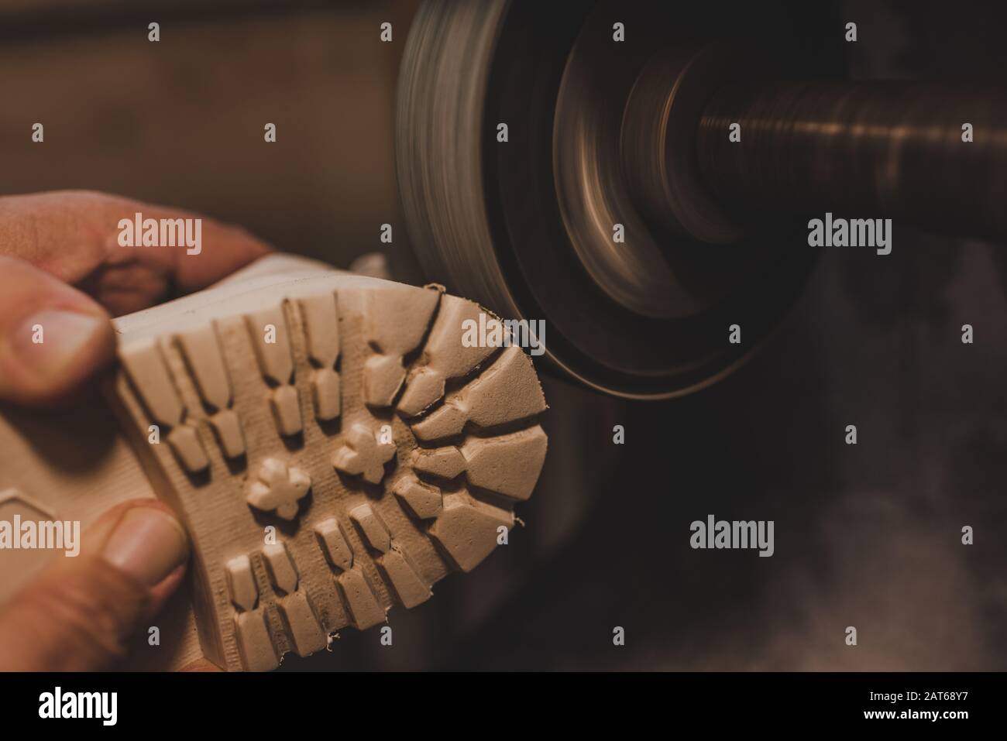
> How wide is the star-shaped tread stud at (279, 488), for grasping purposes? Use a full sentence.
In reality, the star-shaped tread stud at (279, 488) is 1.1cm wide.
> Give me the range from the camera to the star-shaped tread stud at (279, 488). Use a full sentence.
The star-shaped tread stud at (279, 488) is at a depth of 22.7cm.
